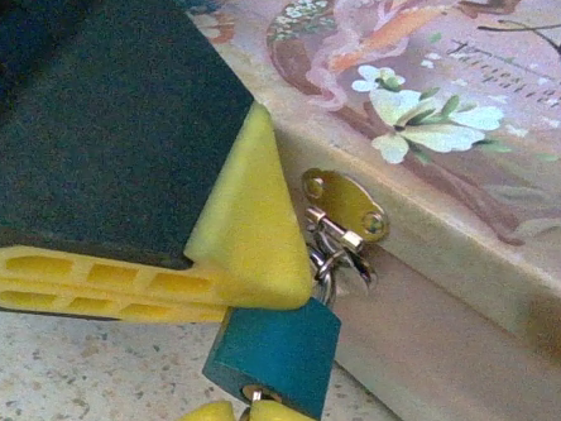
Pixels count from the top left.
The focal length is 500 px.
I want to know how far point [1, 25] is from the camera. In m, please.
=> ~0.075 m
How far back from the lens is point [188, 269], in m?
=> ~0.076 m
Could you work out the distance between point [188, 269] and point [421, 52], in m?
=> ~0.091 m
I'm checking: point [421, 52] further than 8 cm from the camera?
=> yes
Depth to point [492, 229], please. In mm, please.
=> ~90 mm
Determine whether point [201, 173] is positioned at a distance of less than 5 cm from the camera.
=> no
